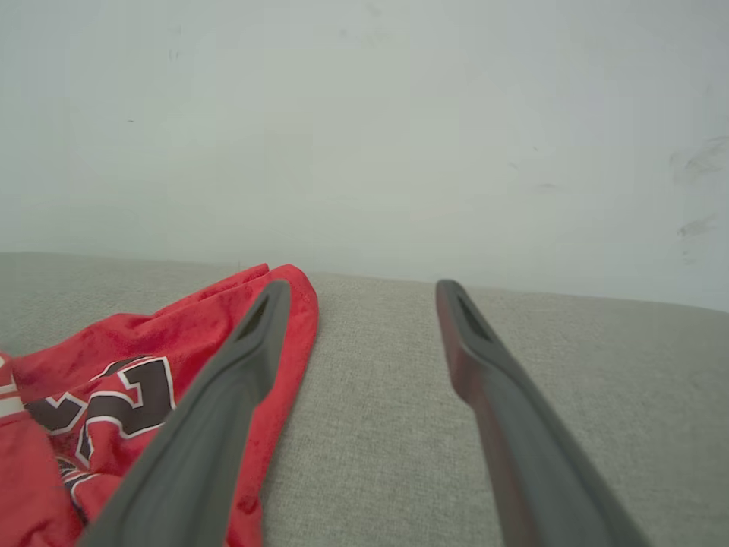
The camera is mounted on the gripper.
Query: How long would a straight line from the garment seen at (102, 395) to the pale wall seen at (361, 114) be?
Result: They're about 46.0 cm apart.
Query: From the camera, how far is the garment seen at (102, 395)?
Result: Roughly 21.6 cm.
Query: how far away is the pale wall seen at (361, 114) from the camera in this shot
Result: It's about 52.8 cm away.
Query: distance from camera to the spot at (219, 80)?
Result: About 54.4 cm.
